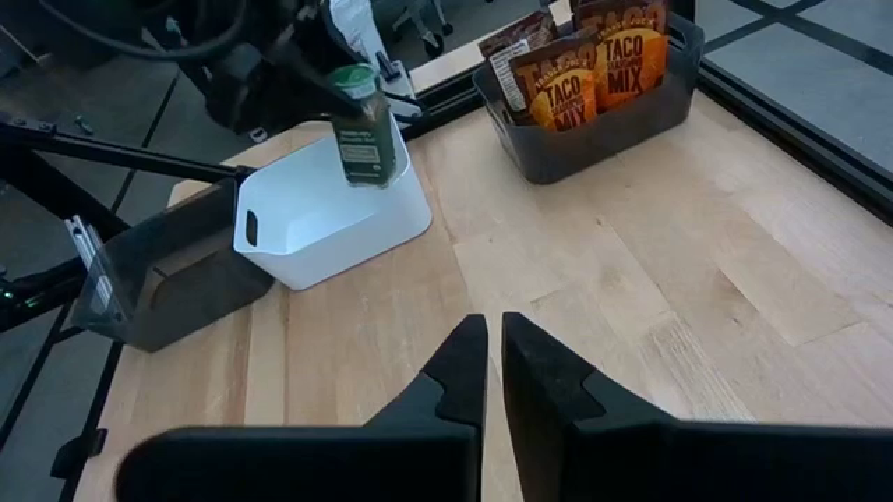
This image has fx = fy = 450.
the green lid lateral offset from jaws (cm; use signs: + is right):
-8.9
side shift to align with the green-lidded jar (cm; use signs: + is right):
-8.4
the dark tray seen at x=550, y=154 approach depth from the gripper tips (cm):
33.9
the green-lidded jar axial distance ahead of gripper (cm):
31.0
the green lid depth (from camera) (cm):
37.5
the dark tray seen at x=550, y=154 left-right relation to gripper:
right
